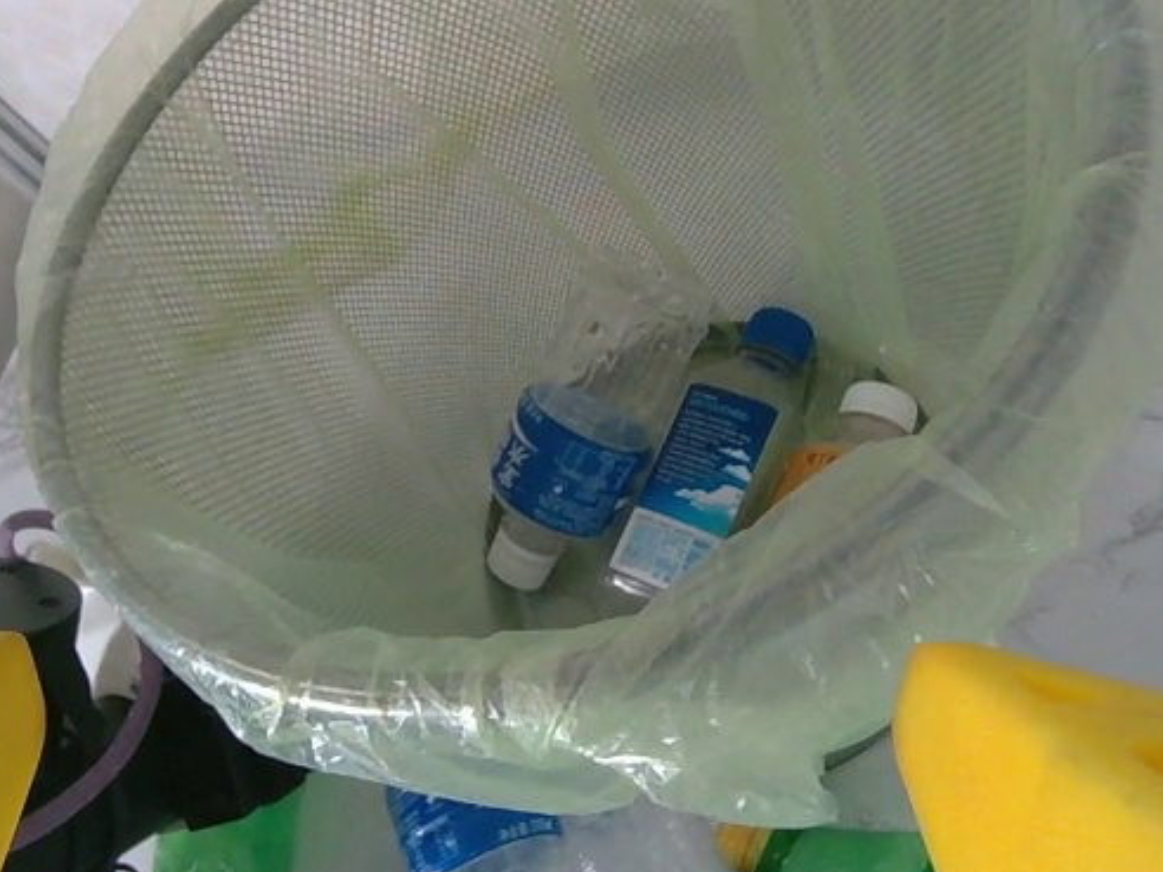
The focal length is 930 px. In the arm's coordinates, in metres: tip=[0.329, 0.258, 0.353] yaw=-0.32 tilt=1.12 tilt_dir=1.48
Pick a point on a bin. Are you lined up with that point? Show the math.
Bin: pixel (372, 228)
Spot straight below the gripper: (623, 785)
Error right in the image: about -0.109 m
Error up in the image: about 0.223 m
Image right, in the arm's axes = (cos(yaw), sin(yaw)) = (cos(-0.32), sin(-0.32)) = (0.949, -0.315)
Image up, in the arm's axes = (-sin(yaw), cos(yaw)) = (0.315, 0.949)
Move = error right * image right + error up * image up = -0.109 * (0.949, -0.315) + 0.223 * (0.315, 0.949) = (-0.033, 0.246) m
Goal = tip + move = (0.329, 0.258) + (-0.033, 0.246) = (0.296, 0.504) m
Length of the move = sqrt((-0.033)^2 + 0.246^2) = 0.248 m
Lined up (within 0.02 m)? 0.248 >= 0.02, so no
